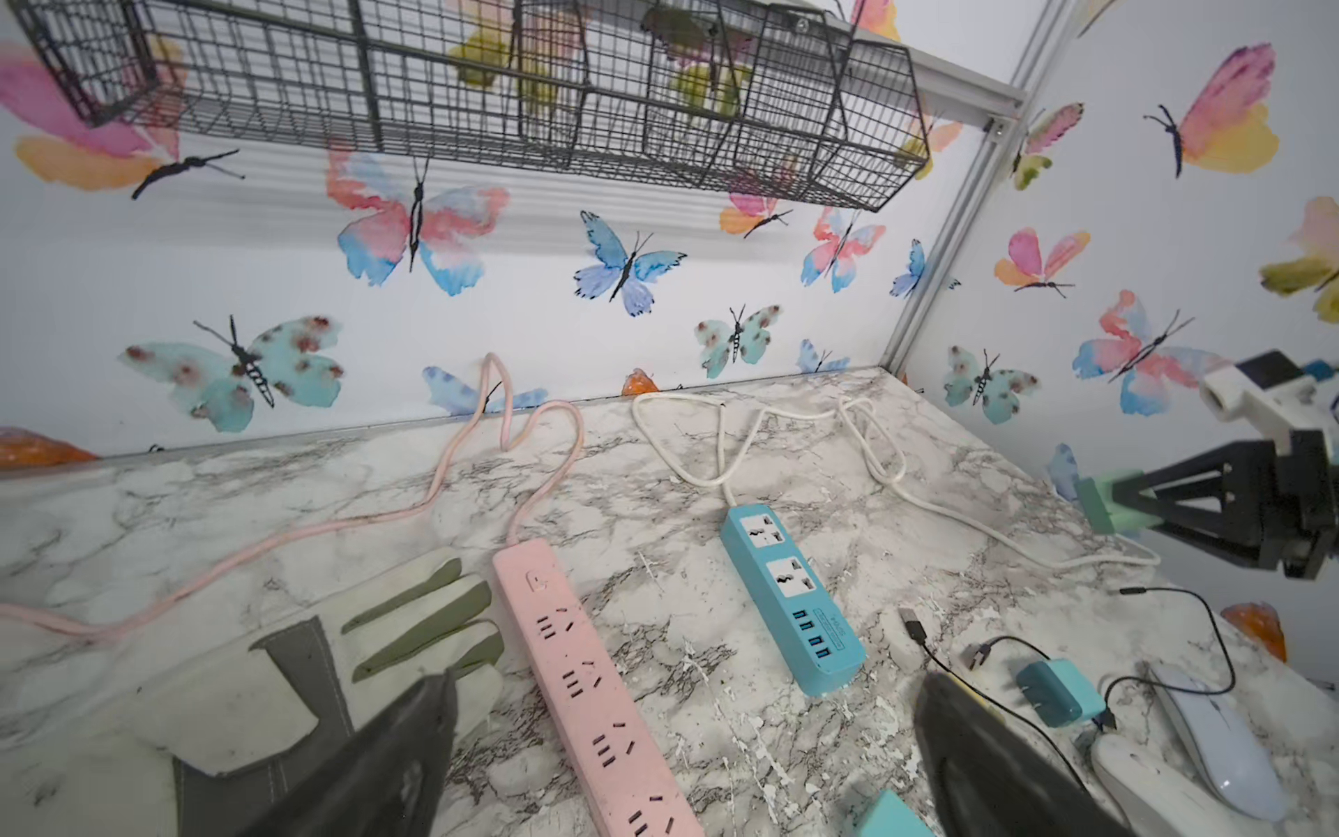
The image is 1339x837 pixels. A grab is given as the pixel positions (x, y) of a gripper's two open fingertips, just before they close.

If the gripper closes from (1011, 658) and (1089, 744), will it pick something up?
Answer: Yes

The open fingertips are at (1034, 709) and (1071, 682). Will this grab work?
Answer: Yes

